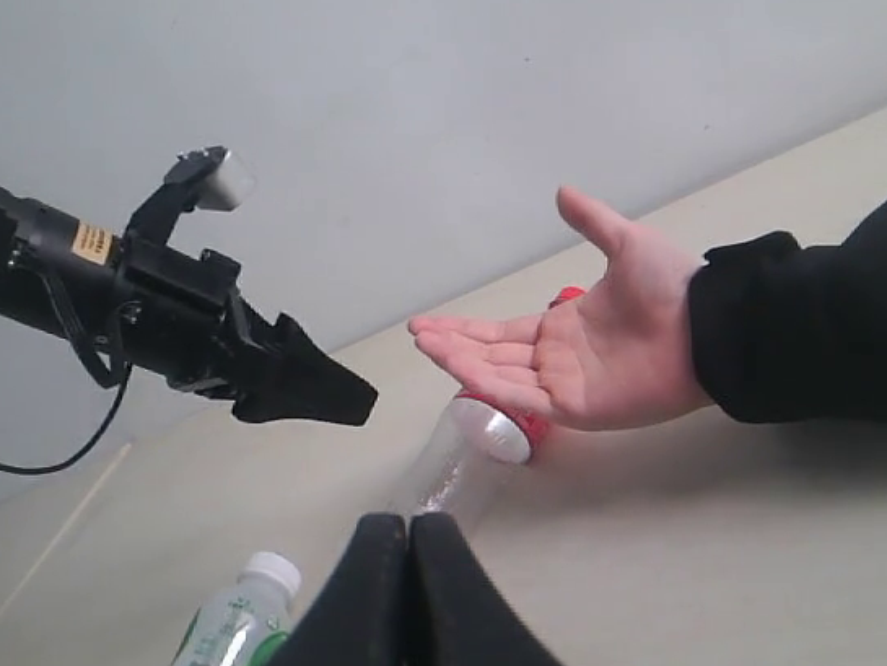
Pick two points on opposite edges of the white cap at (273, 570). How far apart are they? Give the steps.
Actual span ~ 3.8 cm
Endpoints: (249, 559), (300, 584)
Span in the image = sqrt((300 - 249)**2 + (584 - 559)**2) = 57 px
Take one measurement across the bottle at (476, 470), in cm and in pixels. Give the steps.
Actual span ~ 5.7 cm
Endpoints: (428, 440), (504, 488)
Span in the image = sqrt((504 - 428)**2 + (488 - 440)**2) = 90 px
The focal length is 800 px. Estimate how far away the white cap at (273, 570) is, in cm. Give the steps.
Distance from the camera = focal length * actual span / span in the image = 800 * 3.8 / 57 = 53.3 cm
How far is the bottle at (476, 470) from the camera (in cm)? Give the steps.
Distance from the camera = focal length * actual span / span in the image = 800 * 5.7 / 90 = 50.7 cm
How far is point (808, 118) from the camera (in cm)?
61.5
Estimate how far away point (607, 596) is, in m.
0.40
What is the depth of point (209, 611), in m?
0.51
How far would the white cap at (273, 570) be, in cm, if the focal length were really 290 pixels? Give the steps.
Distance from the camera = focal length * actual span / span in the image = 290 * 3.8 / 57 = 19.3 cm
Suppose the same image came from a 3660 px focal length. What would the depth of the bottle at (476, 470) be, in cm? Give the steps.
Distance from the camera = focal length * actual span / span in the image = 3660 * 5.7 / 90 = 231.8 cm
